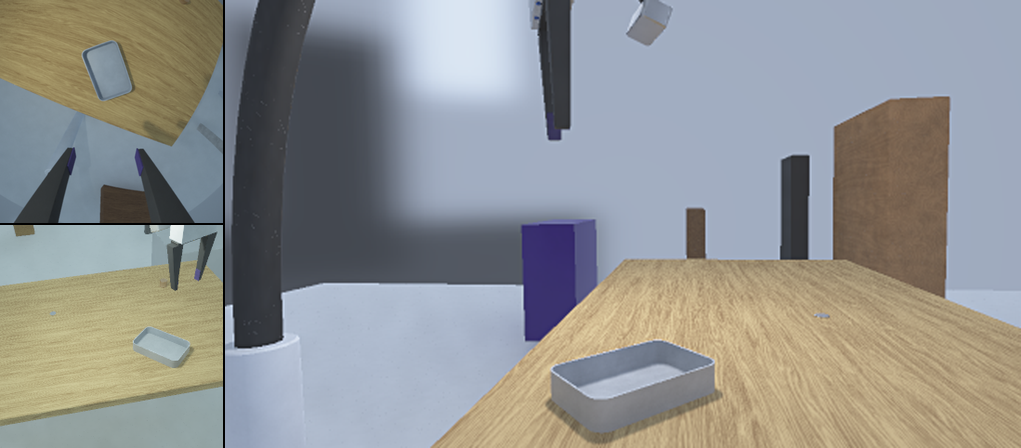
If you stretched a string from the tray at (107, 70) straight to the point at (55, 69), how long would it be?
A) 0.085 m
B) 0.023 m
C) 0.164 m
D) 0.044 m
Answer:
C)
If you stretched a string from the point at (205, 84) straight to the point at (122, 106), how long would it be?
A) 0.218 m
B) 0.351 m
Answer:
B)
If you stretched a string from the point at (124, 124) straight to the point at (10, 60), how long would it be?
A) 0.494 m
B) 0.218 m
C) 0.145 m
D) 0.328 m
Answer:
A)
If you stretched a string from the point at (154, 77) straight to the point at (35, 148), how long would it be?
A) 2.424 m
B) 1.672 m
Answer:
B)
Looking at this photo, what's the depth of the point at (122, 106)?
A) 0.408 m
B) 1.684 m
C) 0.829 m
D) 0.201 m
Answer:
A)
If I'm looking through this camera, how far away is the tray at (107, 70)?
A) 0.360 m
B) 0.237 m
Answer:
A)
